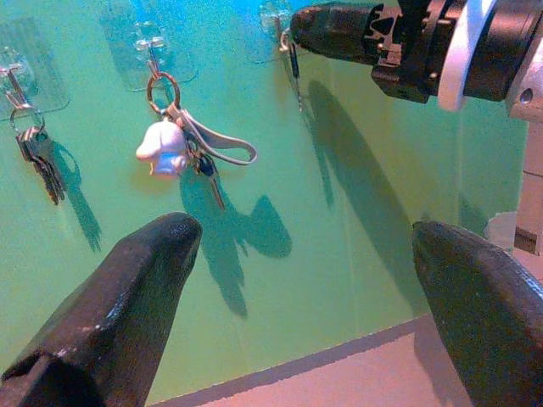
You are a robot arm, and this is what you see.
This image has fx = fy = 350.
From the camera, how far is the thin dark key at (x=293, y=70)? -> Approximately 25.9 centimeters.
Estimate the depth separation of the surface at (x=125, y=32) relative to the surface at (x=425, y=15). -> Approximately 6.0 centimeters.
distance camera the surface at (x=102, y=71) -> Approximately 22.8 centimeters.
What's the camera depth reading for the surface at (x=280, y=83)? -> Approximately 25.9 centimeters.
